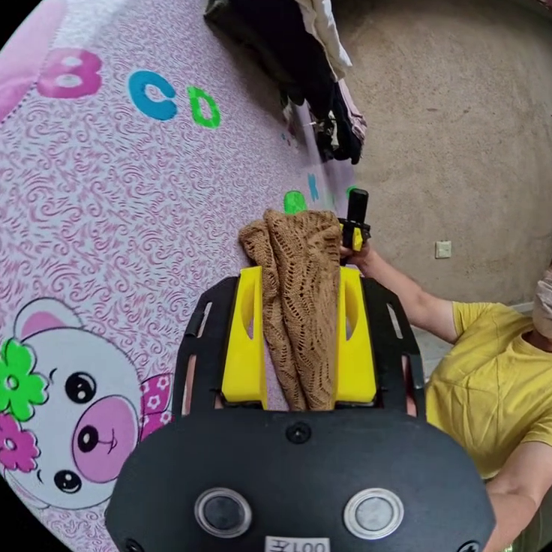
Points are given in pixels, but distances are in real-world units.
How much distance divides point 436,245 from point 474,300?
0.587 metres

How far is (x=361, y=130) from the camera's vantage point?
607 millimetres

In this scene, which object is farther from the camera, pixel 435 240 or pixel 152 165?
pixel 435 240

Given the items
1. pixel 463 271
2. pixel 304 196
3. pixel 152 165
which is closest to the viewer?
pixel 152 165

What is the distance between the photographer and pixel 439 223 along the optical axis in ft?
3.399

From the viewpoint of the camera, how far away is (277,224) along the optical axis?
21.6 centimetres

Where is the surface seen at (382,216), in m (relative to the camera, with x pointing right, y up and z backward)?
(0.651, 0.374, -1.163)

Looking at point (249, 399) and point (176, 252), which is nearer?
point (249, 399)

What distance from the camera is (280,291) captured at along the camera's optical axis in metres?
0.226

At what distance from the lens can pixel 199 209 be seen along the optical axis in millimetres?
165

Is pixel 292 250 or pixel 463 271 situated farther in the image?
pixel 463 271

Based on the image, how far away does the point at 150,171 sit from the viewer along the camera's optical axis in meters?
0.121

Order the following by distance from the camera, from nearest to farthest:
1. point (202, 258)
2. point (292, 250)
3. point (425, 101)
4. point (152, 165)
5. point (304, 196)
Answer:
point (152, 165)
point (202, 258)
point (292, 250)
point (304, 196)
point (425, 101)

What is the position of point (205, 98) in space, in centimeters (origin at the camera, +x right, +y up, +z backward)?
(-7.9, 17.6, -16.3)

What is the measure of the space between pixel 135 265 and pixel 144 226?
0.026 metres

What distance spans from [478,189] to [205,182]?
151.9cm

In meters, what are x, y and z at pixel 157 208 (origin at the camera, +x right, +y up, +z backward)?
(-0.081, 0.044, -0.127)

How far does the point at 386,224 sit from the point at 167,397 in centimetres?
136.7

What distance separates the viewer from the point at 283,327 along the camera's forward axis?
231mm

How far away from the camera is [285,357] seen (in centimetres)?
23.4

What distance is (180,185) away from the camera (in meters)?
0.146

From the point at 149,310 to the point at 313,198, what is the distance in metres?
0.500

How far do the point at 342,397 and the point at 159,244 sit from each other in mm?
135
